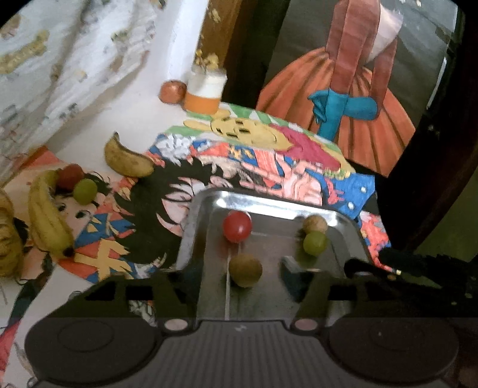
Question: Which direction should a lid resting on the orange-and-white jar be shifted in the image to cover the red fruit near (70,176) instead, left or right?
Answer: left

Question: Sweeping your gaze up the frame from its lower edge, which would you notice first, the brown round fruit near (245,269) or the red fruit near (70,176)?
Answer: the brown round fruit

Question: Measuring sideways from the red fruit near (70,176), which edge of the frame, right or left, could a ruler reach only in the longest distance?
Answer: right

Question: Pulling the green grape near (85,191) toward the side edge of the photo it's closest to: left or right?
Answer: left

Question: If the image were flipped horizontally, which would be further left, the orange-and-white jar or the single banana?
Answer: the orange-and-white jar

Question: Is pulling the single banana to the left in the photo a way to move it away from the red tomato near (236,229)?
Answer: yes

